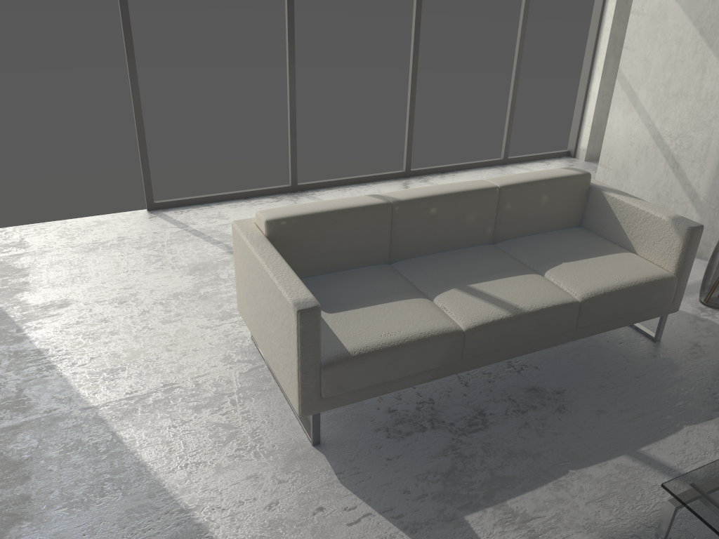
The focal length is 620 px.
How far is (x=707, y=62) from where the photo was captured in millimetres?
3553

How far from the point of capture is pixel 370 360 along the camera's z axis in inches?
85.3

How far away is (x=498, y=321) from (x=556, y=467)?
0.56 meters

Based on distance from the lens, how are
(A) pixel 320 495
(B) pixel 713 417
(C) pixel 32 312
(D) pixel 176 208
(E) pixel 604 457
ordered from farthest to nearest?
(D) pixel 176 208, (C) pixel 32 312, (B) pixel 713 417, (E) pixel 604 457, (A) pixel 320 495

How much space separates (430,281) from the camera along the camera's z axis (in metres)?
2.63

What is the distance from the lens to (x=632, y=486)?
2.14 meters

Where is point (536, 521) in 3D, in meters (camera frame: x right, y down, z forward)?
(0.57, 0.81, 1.99)

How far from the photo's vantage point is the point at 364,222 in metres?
2.64

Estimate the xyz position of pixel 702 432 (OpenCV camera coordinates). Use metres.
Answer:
(1.32, 0.63, 2.39)

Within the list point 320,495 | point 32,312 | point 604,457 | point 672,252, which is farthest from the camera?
point 32,312

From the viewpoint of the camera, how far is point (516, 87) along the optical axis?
508 cm

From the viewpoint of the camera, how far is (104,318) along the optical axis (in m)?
2.99

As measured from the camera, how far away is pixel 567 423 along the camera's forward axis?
7.92ft

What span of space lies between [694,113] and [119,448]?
11.7 feet

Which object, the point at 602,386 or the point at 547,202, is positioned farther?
the point at 547,202

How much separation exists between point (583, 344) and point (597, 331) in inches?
9.5

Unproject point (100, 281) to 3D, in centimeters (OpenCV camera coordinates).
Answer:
(-138, 6, 332)

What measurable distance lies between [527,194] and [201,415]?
178 cm

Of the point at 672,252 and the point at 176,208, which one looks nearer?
the point at 672,252

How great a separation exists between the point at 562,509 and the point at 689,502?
383mm

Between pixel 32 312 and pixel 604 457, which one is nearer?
pixel 604 457

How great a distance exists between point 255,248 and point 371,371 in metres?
0.64

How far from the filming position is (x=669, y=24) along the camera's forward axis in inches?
147
